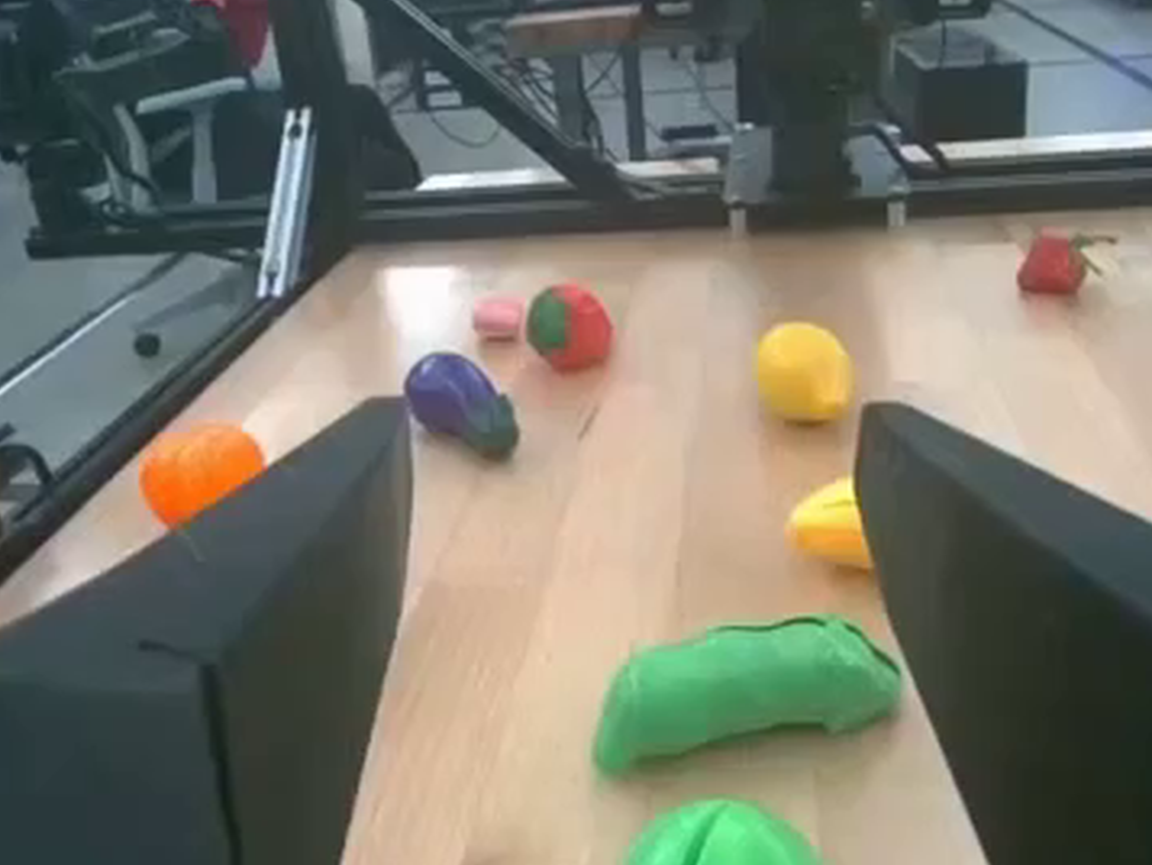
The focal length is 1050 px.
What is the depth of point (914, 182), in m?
0.75
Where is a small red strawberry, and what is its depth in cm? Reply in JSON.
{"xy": [1056, 263], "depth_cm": 57.9}
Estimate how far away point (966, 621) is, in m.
0.09
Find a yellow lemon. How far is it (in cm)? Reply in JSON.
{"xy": [798, 359], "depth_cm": 47.0}
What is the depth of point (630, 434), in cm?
49.1
